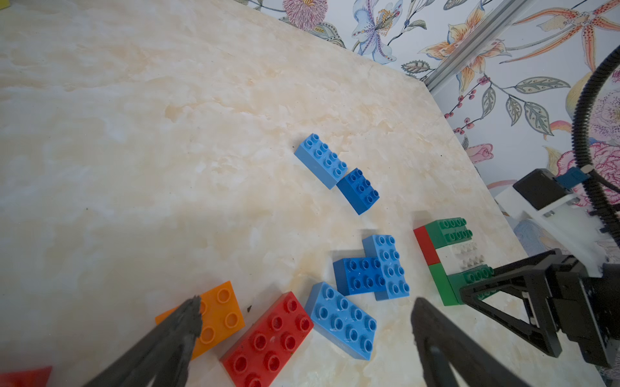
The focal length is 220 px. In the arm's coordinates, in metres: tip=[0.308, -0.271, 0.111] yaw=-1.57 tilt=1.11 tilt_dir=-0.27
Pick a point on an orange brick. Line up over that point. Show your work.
Orange brick: pixel (220, 317)
Spot straight below the gripper: (253, 322)
Gap right in the picture ≈ -0.024 m
Gap up in the picture ≈ 0.002 m
Picture right, in the arm's axes = (cos(yaw), sin(yaw)) = (cos(-1.57), sin(-1.57)) = (0.001, -1.000)
Picture up, in the arm's axes = (-sin(yaw), cos(yaw)) = (1.000, 0.001)
Move = gap right * picture right + gap up * picture up = -0.024 * (0.001, -1.000) + 0.002 * (1.000, 0.001) = (0.002, 0.024) m
New position = tip + move = (0.308, -0.271) + (0.002, 0.024) = (0.310, -0.247) m
Length of the move = sqrt(0.002^2 + 0.024^2) = 0.024 m
Already lined up (within 0.02 m)? 0.024 >= 0.02, so no
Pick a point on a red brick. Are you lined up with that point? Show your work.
Red brick: pixel (268, 338)
Spot straight below the gripper: (253, 322)
Gap right in the picture ≈ 0.011 m
Gap up in the picture ≈ -0.009 m
Picture right, in the arm's axes = (cos(yaw), sin(yaw)) = (cos(-1.57), sin(-1.57)) = (0.001, -1.000)
Picture up, in the arm's axes = (-sin(yaw), cos(yaw)) = (1.000, 0.001)
Move = gap right * picture right + gap up * picture up = 0.011 * (0.001, -1.000) + (-0.009) * (1.000, 0.001) = (-0.009, -0.011) m
New position = tip + move = (0.308, -0.271) + (-0.009, -0.011) = (0.299, -0.282) m
Length of the move = sqrt((-0.009)^2 + (-0.011)^2) = 0.014 m
Lined up (within 0.02 m)? 0.014 < 0.02, so yes
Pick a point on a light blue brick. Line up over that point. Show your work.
Light blue brick: pixel (342, 321)
Spot straight below the gripper: (253, 322)
Gap right in the picture ≈ 0.072 m
Gap up in the picture ≈ 0.002 m
Picture right, in the arm's axes = (cos(yaw), sin(yaw)) = (cos(-1.57), sin(-1.57)) = (0.001, -1.000)
Picture up, in the arm's axes = (-sin(yaw), cos(yaw)) = (1.000, 0.001)
Move = gap right * picture right + gap up * picture up = 0.072 * (0.001, -1.000) + 0.002 * (1.000, 0.001) = (0.002, -0.072) m
New position = tip + move = (0.308, -0.271) + (0.002, -0.072) = (0.310, -0.343) m
Length of the move = sqrt(0.002^2 + (-0.072)^2) = 0.072 m
Already lined up (within 0.02 m)? 0.072 >= 0.02, so no
